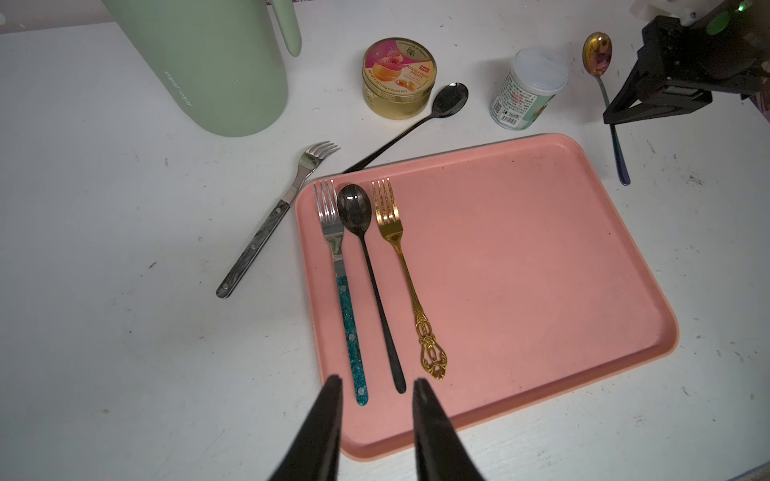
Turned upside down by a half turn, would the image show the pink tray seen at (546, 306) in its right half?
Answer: No.
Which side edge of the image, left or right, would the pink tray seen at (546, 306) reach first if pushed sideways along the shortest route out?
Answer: Right.
